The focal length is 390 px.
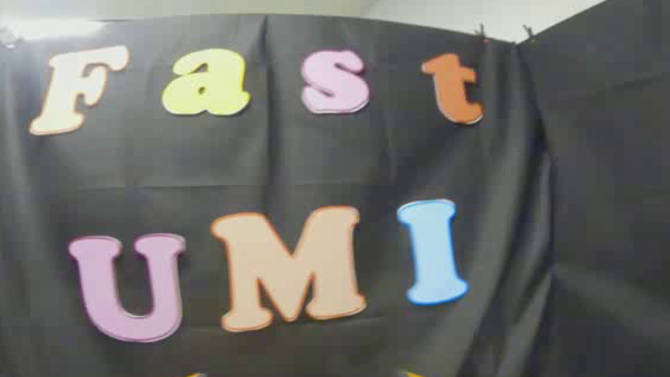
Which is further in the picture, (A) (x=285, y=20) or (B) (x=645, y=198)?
(A) (x=285, y=20)

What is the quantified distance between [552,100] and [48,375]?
1.770 m

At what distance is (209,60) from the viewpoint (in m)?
1.027

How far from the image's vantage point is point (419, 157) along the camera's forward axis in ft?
3.464

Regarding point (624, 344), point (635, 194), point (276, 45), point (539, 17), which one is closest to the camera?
point (624, 344)

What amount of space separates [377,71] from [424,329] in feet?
2.799

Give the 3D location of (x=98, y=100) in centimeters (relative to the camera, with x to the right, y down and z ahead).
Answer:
(-65.7, -30.4, 91.9)

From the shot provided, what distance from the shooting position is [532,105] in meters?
1.208

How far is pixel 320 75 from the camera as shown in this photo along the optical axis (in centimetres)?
107.3

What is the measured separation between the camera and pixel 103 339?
72.4 centimetres

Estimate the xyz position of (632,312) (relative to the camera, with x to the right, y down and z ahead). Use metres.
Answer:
(0.750, 0.322, 0.697)

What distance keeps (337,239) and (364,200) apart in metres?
0.137

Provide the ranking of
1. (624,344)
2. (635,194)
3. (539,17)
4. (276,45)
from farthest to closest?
(539,17), (276,45), (635,194), (624,344)

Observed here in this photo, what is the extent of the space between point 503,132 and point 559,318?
0.682 meters

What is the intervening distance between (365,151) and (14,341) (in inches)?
43.76

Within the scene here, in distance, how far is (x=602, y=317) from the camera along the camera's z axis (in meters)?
0.782

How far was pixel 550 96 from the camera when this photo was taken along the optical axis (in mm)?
1161

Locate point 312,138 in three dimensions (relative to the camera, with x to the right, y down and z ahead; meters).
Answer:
(-0.057, -0.151, 1.000)

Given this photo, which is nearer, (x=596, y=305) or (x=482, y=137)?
(x=596, y=305)

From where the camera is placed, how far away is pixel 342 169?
98.6cm

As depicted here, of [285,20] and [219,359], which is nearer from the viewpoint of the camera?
[219,359]

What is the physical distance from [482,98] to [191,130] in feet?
3.000

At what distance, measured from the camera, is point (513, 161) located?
110.4cm
